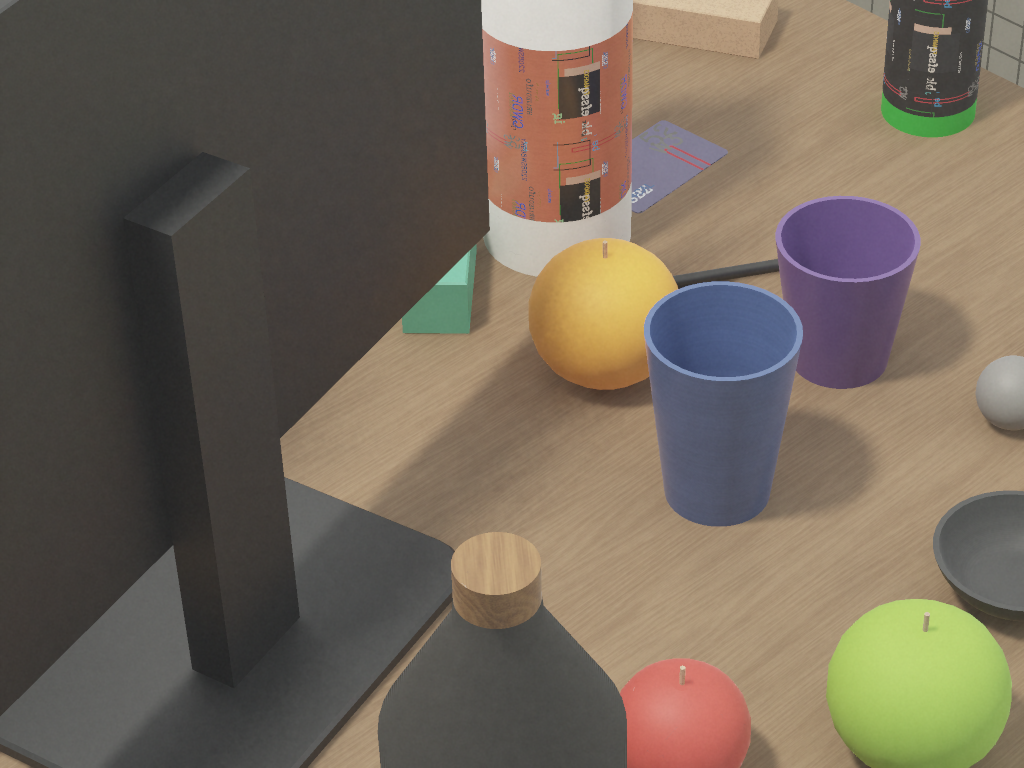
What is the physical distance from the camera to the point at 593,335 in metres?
1.33

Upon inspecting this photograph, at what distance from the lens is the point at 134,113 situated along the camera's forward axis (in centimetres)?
103.0

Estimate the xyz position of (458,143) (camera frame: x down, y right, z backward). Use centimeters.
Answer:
(-12.3, -2.7, -128.4)

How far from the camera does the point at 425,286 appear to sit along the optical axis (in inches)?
51.33

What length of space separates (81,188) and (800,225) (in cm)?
48.9

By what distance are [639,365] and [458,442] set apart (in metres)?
0.11

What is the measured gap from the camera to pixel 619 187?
1445 mm

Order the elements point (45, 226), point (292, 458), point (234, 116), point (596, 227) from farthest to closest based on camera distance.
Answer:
point (596, 227) > point (292, 458) > point (234, 116) > point (45, 226)

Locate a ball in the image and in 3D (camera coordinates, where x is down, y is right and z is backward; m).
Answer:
(1002, 392), at (0.004, 0.258, -1.327)

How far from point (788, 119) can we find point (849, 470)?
1.079ft

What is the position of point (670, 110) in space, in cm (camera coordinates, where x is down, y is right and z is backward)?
(-17.3, 10.0, -159.3)

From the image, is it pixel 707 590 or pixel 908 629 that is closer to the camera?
pixel 908 629

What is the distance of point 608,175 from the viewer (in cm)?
143.0

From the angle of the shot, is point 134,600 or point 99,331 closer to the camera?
point 99,331

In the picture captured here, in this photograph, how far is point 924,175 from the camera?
153.2 cm

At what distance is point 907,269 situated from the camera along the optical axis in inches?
52.40

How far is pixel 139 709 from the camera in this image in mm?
1199

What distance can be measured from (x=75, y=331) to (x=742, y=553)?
39.8cm
